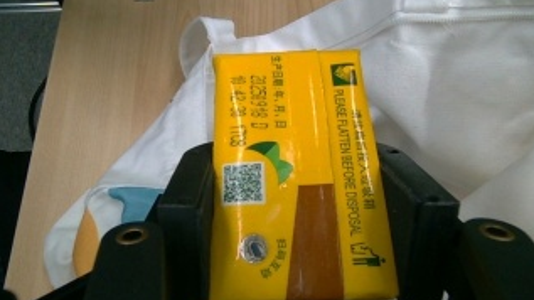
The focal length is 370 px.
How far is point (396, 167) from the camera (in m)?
0.081
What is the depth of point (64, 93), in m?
0.333
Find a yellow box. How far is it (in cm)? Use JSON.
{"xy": [302, 251], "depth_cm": 7.5}
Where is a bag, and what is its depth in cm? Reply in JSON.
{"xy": [480, 31], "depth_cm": 20.0}
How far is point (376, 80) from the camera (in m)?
0.224
